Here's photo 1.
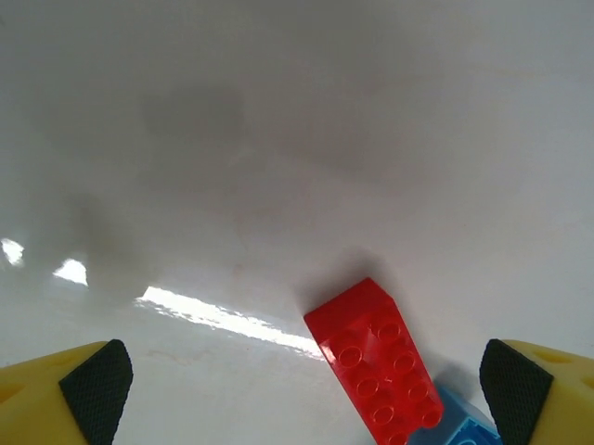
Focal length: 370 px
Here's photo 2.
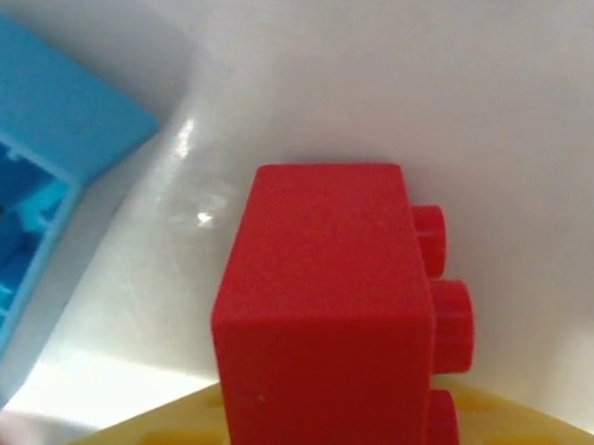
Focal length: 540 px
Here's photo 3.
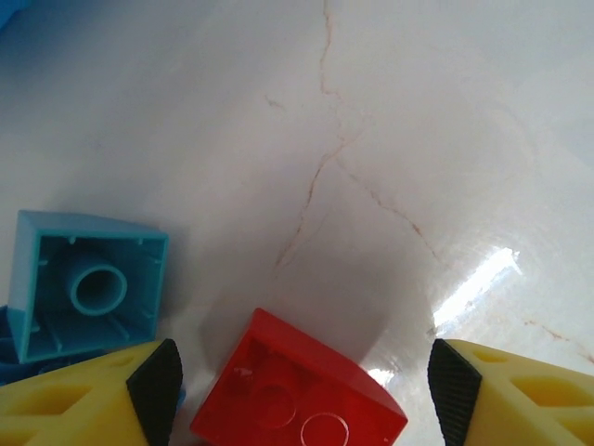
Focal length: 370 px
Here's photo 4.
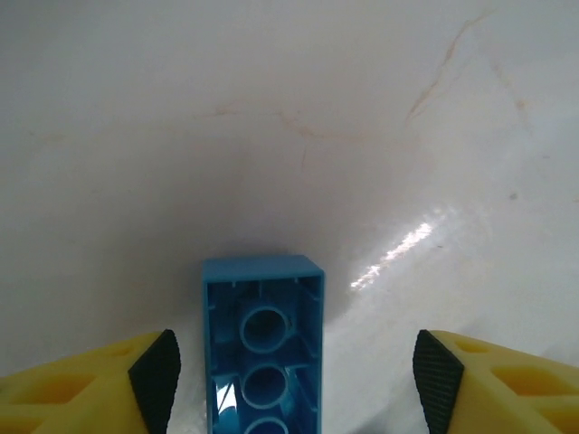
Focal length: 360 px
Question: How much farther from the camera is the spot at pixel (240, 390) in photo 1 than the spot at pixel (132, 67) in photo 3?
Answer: 3.7 cm

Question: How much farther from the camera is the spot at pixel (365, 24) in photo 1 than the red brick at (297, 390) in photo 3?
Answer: 2.8 cm

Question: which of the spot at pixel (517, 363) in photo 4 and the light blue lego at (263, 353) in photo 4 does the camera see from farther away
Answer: The light blue lego at (263, 353) in photo 4

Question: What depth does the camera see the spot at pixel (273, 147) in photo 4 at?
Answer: 10.9 cm

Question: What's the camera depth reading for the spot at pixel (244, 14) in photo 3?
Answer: 10.7 cm

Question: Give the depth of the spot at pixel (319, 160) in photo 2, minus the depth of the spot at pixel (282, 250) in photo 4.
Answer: -3.9 cm

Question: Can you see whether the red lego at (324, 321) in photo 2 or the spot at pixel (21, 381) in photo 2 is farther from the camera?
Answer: The spot at pixel (21, 381) in photo 2

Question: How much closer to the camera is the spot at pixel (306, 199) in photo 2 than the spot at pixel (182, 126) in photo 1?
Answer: 4.9 cm

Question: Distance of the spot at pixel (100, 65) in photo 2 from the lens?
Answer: 7.6 cm

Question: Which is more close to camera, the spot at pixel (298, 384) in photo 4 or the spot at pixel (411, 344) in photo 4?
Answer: The spot at pixel (298, 384) in photo 4

